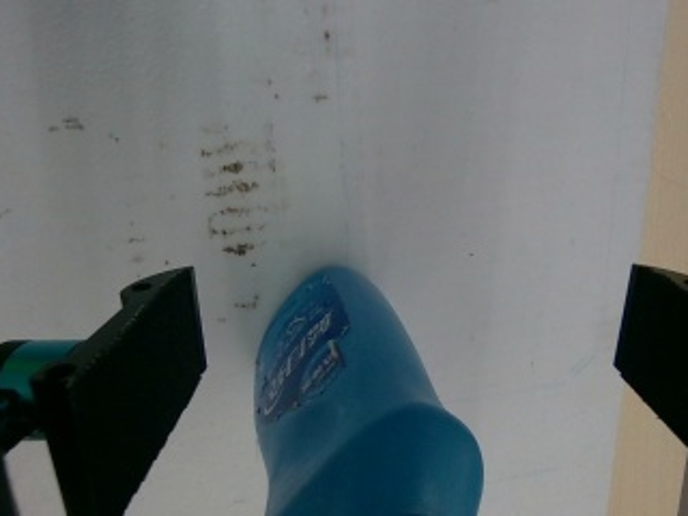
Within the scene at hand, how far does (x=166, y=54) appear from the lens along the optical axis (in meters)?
0.239

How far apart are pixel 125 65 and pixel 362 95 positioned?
12.2 cm

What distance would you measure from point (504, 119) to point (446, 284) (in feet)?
0.349

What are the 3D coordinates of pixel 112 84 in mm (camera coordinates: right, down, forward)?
(-117, -88, 238)

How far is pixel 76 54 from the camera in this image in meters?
0.233

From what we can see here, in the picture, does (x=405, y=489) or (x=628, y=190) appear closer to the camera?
(x=405, y=489)

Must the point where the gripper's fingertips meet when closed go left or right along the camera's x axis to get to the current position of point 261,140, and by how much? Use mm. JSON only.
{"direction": "left", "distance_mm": 57}

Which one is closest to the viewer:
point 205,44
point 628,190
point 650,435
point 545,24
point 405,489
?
point 405,489

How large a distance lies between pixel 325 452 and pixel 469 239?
193 millimetres

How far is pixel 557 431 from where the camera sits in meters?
0.338

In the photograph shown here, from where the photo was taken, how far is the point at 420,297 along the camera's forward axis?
0.963 feet

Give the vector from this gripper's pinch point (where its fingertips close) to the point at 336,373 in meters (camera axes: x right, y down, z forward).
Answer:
(-0.015, 0.032, 0.054)

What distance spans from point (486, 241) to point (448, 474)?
193 millimetres

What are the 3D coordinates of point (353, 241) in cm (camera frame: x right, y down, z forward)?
(0.6, -1.0, 27.8)

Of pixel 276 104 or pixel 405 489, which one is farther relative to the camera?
pixel 276 104

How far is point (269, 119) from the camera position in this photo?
0.834ft

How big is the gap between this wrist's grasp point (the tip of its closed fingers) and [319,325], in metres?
0.102

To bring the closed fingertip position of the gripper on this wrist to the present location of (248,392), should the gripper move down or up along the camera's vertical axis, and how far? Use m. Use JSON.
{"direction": "down", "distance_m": 0.075}

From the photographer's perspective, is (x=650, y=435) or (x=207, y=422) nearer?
(x=207, y=422)

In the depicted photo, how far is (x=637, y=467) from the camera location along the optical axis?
1.210 feet

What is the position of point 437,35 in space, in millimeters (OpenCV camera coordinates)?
(52, -124, 258)

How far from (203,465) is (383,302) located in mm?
165

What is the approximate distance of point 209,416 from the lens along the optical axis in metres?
0.289

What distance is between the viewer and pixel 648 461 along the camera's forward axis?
369 mm

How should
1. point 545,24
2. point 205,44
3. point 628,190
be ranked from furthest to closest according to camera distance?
point 628,190
point 545,24
point 205,44

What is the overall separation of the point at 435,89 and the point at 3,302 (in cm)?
26.4

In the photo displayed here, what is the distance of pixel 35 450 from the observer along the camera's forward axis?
0.894 ft
